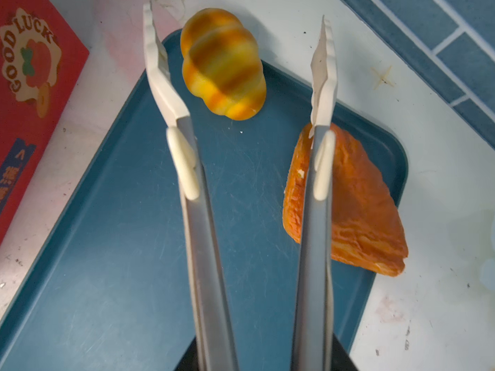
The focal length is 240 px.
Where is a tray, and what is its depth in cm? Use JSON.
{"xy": [94, 332], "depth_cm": 19.7}
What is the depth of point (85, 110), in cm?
21.9
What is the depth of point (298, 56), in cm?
25.6
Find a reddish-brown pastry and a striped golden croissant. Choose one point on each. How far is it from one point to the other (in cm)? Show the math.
Reddish-brown pastry: pixel (368, 233), depth ~ 19.2 cm
Striped golden croissant: pixel (223, 75), depth ~ 19.0 cm
Offset across the image ~ 16.7 cm
Depth offset = 19.2 - 19.0 = 0.2 cm
Distance = sqrt(offset across the image**2 + depth offset**2) = sqrt(16.7**2 + 0.2**2) = 16.7 cm
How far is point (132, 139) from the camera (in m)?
0.217
